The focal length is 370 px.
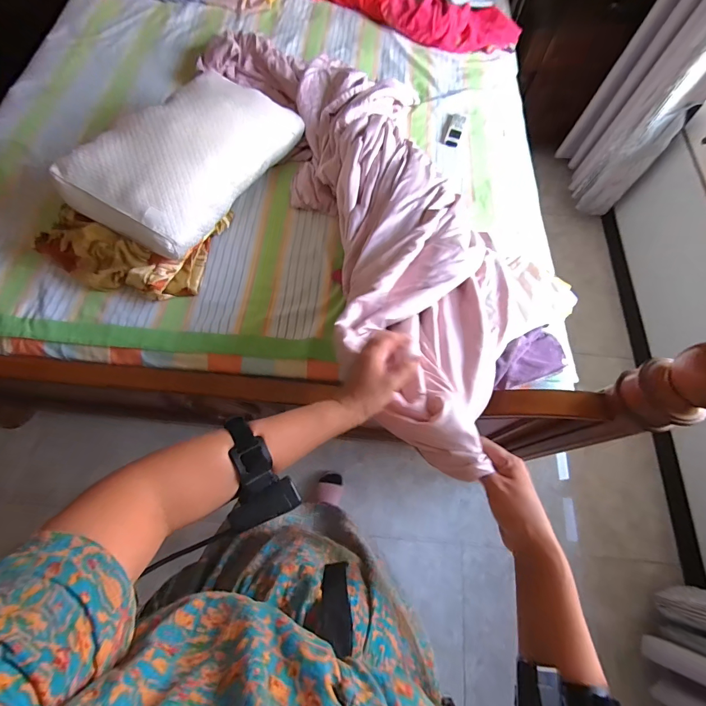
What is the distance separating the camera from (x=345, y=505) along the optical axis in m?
1.342

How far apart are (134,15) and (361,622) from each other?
2.057 metres

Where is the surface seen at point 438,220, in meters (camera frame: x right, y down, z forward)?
(0.188, -0.290, 0.802)

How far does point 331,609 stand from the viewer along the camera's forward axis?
320 mm

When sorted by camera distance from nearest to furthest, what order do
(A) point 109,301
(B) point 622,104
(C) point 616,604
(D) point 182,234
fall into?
(D) point 182,234 → (A) point 109,301 → (C) point 616,604 → (B) point 622,104

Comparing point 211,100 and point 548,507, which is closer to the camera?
point 211,100

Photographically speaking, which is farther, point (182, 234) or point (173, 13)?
point (173, 13)

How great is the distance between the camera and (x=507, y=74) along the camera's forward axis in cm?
142.5

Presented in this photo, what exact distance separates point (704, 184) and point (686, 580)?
1.436 m

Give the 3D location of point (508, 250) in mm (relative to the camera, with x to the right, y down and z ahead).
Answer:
(427, -281, 1003)

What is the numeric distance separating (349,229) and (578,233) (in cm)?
164.2

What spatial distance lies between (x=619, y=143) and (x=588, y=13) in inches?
27.92

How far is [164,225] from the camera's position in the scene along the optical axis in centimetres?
79.7

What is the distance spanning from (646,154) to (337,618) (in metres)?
2.041

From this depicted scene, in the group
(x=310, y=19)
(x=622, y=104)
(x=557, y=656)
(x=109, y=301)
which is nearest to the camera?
(x=557, y=656)

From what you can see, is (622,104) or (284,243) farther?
(622,104)

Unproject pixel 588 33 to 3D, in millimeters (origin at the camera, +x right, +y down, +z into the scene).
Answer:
(1126, -1525, 1745)

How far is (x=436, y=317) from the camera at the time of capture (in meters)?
0.665

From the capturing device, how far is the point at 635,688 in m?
1.195

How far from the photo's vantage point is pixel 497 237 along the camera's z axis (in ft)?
3.377

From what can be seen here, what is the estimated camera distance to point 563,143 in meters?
1.964

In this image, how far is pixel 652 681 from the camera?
3.895ft

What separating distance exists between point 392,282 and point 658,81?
1556 millimetres
